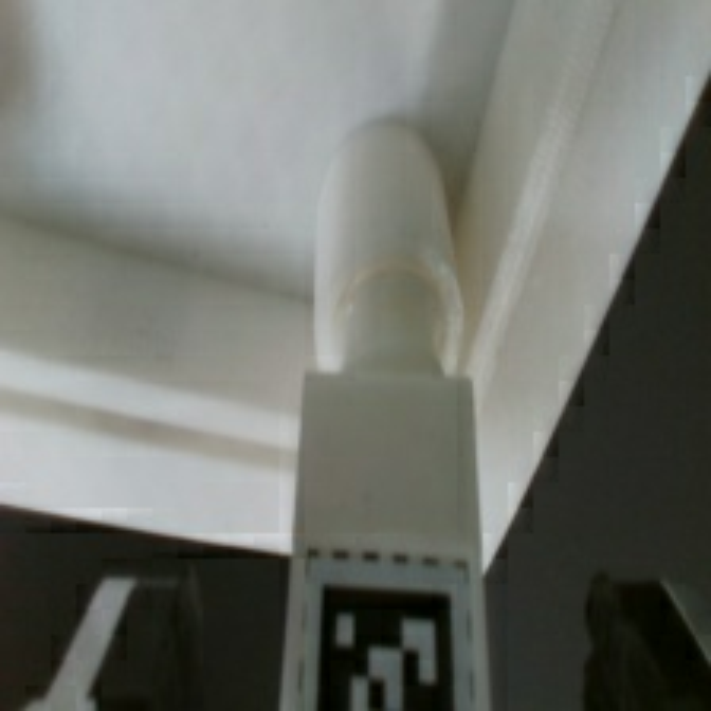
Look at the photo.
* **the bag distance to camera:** no bag in this image
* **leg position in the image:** (388, 445)
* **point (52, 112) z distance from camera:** 4.5 inches
